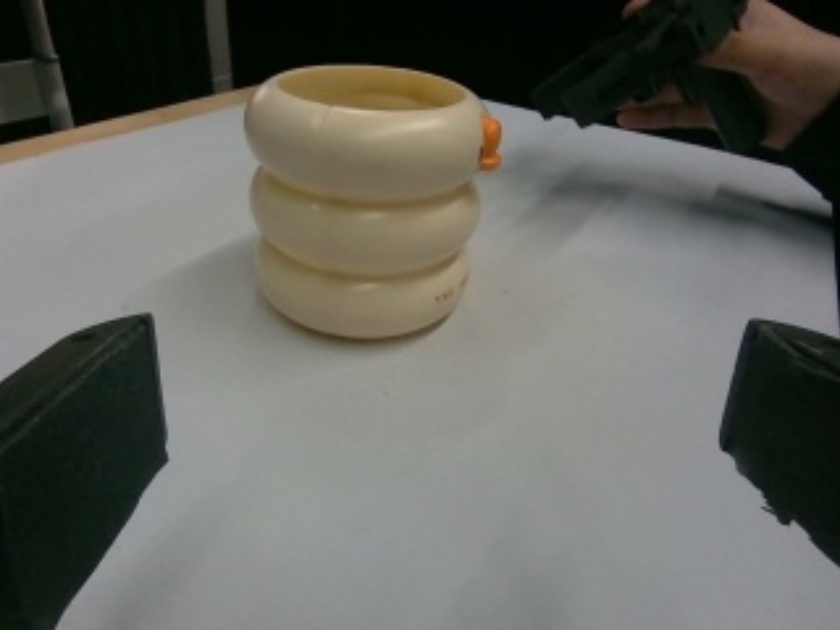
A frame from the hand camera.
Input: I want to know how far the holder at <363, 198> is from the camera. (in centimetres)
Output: 21.4 centimetres
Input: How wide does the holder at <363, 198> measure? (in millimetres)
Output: 97 millimetres
